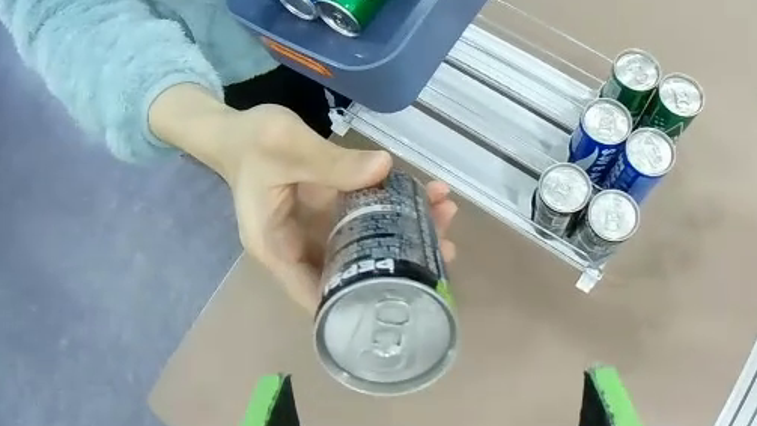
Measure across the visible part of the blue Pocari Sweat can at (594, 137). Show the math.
Real size ≈ 5.0 cm
Edge pixels: (576, 128), (621, 150)
Size in the image = √((621 − 576)² + (150 − 128)²) = 50 px
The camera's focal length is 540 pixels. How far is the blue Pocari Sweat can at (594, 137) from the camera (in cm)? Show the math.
Distance from the camera = focal length × real size / size in the image = 540 × 5.0 / 50 = 54.0 cm
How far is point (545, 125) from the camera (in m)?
0.666
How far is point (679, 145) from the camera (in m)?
0.656
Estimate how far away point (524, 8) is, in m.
0.727
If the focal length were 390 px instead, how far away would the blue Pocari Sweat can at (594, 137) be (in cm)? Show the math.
Distance from the camera = focal length × real size / size in the image = 390 × 5.0 / 50 = 39.0 cm
